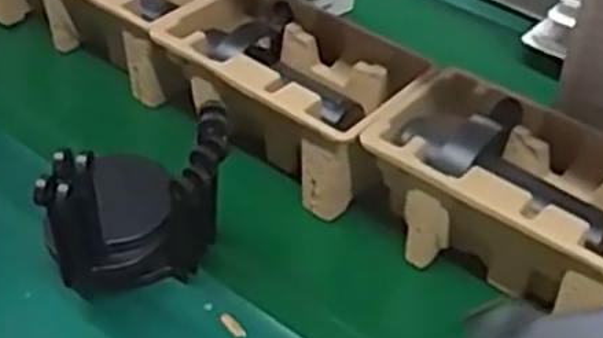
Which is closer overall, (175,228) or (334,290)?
(175,228)

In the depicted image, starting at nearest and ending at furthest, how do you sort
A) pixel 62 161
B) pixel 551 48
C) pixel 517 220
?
1. pixel 62 161
2. pixel 517 220
3. pixel 551 48

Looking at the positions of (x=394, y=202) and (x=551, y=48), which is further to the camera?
(x=551, y=48)

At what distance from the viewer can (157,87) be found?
83.8cm

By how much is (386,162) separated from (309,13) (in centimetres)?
21.9

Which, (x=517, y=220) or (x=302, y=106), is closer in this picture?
(x=517, y=220)

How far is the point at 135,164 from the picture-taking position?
2.280ft

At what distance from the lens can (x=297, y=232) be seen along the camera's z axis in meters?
0.75

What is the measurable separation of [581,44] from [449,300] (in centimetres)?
25.5

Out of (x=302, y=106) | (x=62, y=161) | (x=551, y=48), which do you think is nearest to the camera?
(x=62, y=161)

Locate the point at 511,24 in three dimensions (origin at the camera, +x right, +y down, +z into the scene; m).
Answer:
(0.257, -0.178, 1.064)

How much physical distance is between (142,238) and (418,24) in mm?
577

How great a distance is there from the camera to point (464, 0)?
1087 mm

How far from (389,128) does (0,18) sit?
0.50 metres

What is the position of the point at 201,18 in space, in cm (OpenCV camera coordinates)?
(-9.4, -14.1, 79.8)

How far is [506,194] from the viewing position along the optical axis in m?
0.63

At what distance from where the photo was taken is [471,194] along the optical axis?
628 millimetres

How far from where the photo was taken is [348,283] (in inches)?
28.38

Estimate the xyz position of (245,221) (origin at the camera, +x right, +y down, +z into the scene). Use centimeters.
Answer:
(-5.0, 4.7, 76.4)

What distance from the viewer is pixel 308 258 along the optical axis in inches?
29.12

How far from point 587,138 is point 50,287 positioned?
438 mm

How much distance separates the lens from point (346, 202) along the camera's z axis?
2.451 ft

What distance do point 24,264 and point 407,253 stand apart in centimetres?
31.0
